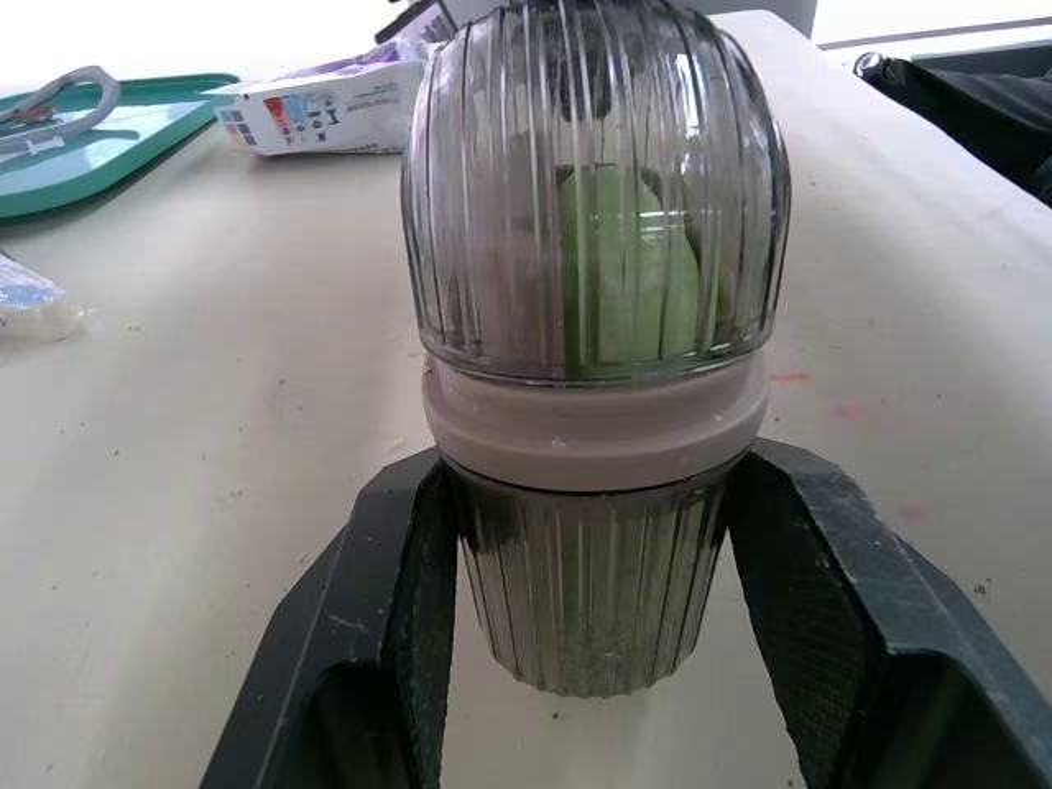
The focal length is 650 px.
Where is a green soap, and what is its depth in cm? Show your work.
Pixel: (615, 327)
Edge pixels: (563, 272), (698, 265)
Span in the image = sqrt((698 - 563)^2 + (272 - 265)^2) = 135 px
True span ≈ 1.4 cm
Distance from the camera = focal length * true span / span in the image = 650 * 1.4 / 135 = 6.7 cm
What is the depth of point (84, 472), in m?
0.20
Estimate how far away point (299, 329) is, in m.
0.24
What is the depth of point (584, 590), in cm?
8.4
